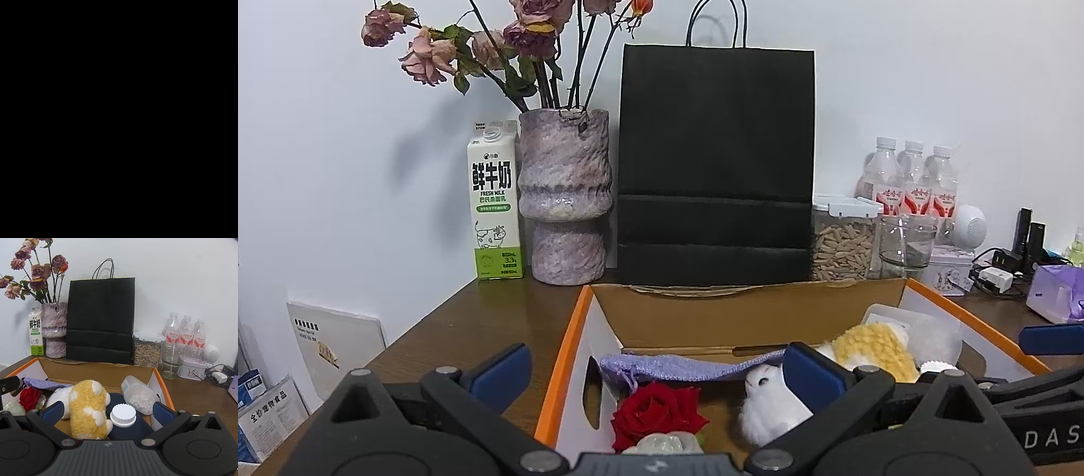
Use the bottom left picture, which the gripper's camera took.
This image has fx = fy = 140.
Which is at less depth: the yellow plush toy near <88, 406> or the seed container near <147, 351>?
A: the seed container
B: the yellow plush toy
B
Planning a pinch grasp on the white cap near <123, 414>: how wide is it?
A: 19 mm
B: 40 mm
B
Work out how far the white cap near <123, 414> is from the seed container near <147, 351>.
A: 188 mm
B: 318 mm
B
